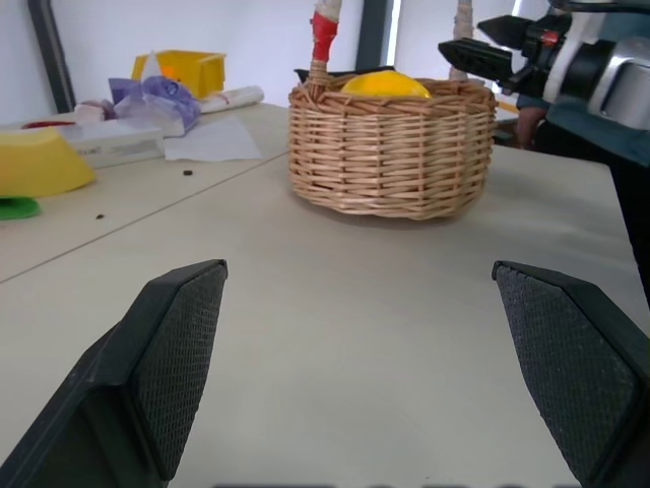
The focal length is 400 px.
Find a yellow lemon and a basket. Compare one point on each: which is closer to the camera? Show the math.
Yellow lemon: pixel (382, 83), depth ≈ 37.2 cm
Basket: pixel (384, 157), depth ≈ 32.7 cm
Comparison: 32.7 < 37.2
Closer: basket
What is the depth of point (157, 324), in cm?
6.7
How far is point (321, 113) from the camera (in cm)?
33.5
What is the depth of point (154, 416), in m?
0.065
